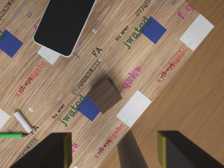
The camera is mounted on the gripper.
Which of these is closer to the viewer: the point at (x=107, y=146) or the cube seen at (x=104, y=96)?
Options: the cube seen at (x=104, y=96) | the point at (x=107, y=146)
the cube seen at (x=104, y=96)
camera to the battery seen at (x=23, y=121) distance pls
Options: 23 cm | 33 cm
33 cm
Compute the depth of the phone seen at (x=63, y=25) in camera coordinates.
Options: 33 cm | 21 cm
33 cm
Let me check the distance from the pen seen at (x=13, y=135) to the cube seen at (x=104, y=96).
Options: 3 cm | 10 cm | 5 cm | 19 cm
19 cm
